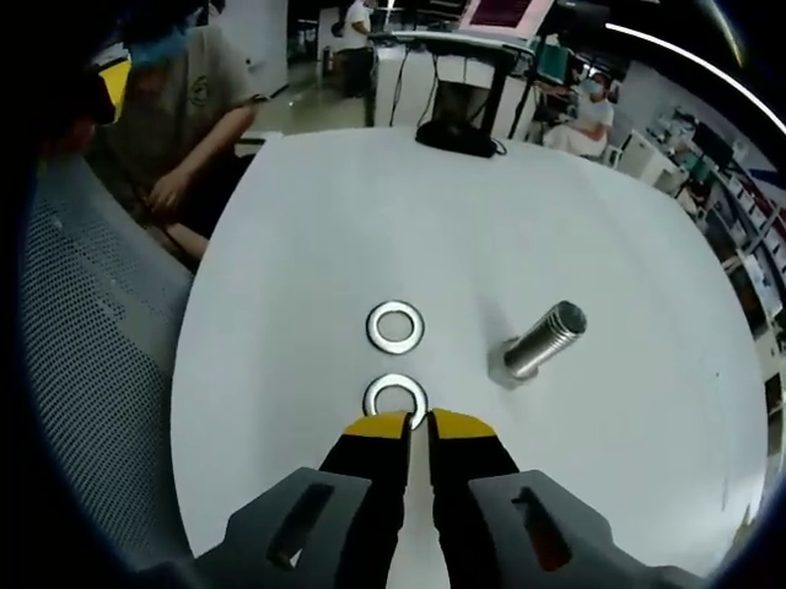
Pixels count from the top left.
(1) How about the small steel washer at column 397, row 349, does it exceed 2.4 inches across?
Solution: No.
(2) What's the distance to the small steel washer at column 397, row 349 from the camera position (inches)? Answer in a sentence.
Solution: Looking through the camera, the small steel washer at column 397, row 349 is about 6.1 inches away.
